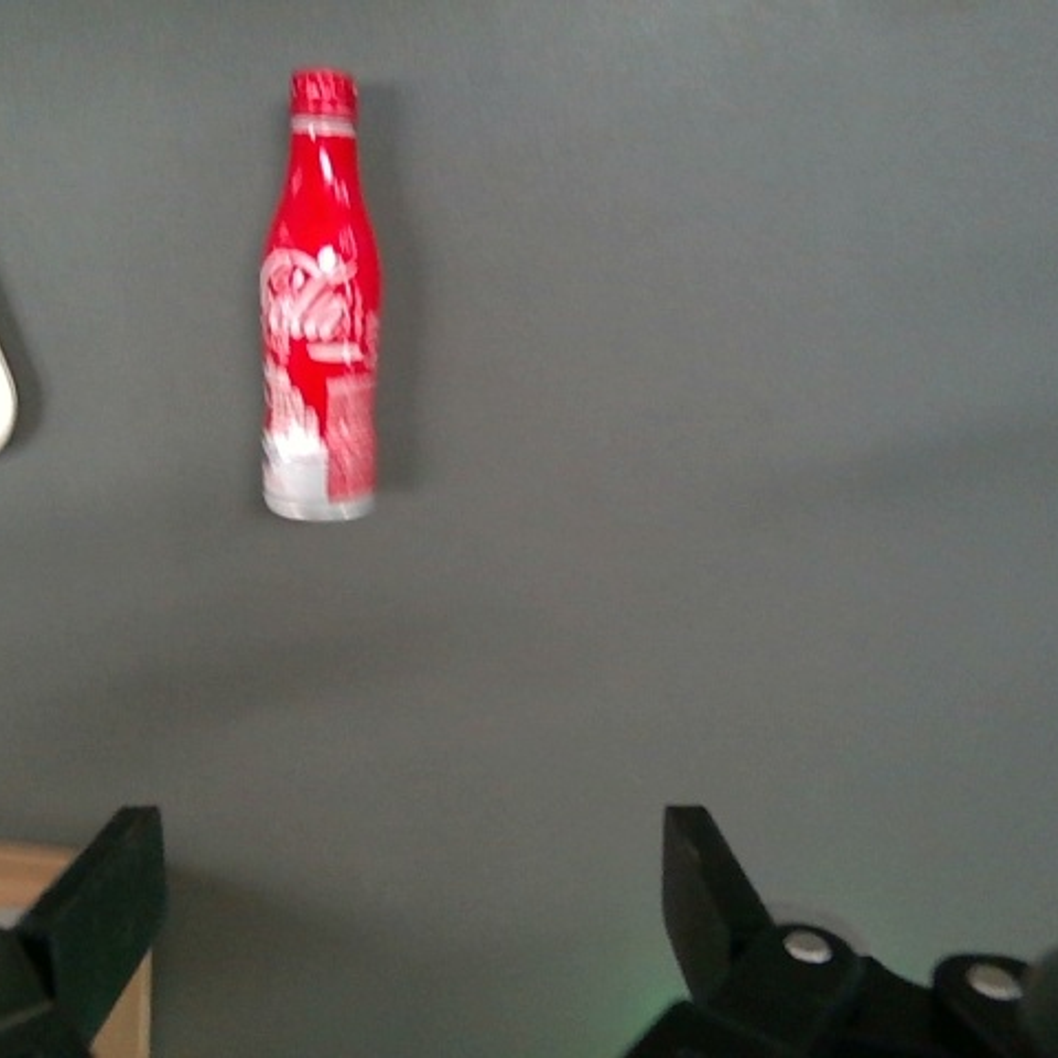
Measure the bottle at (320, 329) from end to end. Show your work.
True size ≈ 18.4 cm
Edges: (320, 69), (320, 519)
Size in the image = 519 - 69 = 450 px
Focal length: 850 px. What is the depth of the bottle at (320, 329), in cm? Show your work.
Distance from the camera = focal length * true size / size in the image = 850 * 18.4 / 450 = 34.8 cm
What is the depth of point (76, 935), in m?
0.11
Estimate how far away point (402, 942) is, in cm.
53.5
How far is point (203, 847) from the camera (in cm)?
50.6
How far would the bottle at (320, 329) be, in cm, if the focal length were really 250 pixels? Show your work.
Distance from the camera = focal length * true size / size in the image = 250 * 18.4 / 450 = 10.2 cm
